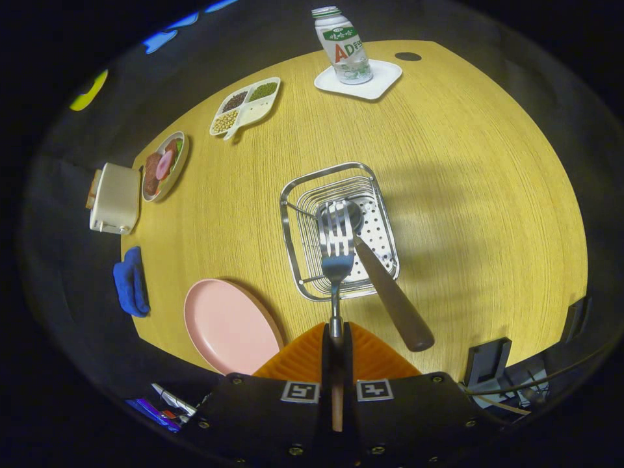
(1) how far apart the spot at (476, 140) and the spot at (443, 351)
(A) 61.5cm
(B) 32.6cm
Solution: (B) 32.6cm
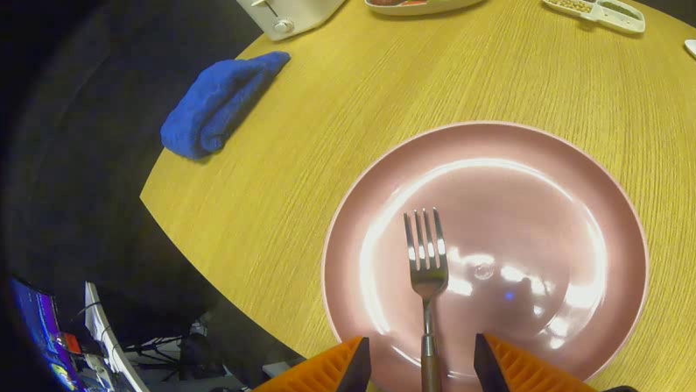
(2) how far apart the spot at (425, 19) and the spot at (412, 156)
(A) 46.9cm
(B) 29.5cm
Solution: (B) 29.5cm
